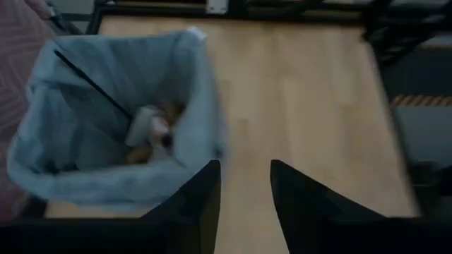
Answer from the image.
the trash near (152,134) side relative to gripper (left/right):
left
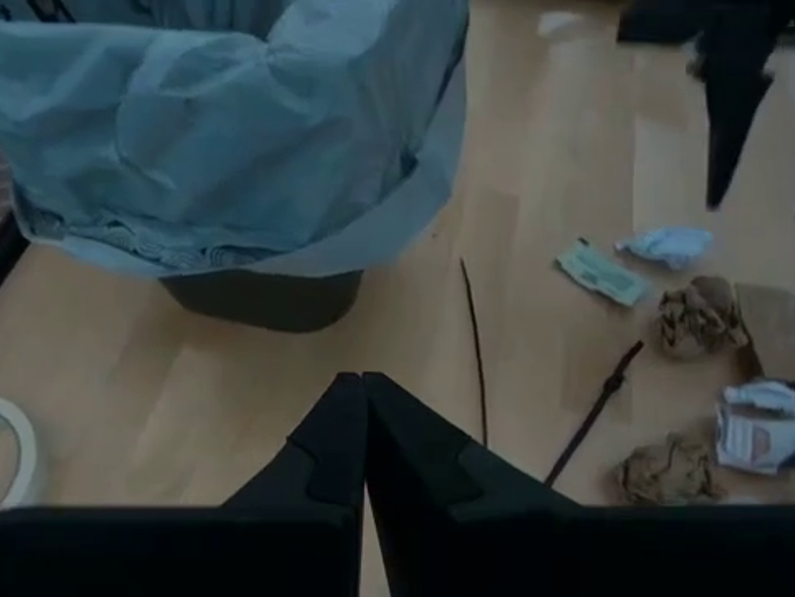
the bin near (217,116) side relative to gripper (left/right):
left
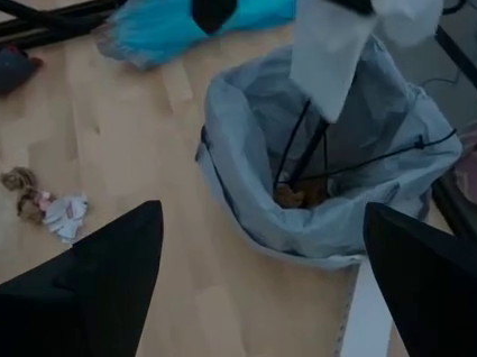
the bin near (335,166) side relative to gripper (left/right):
right
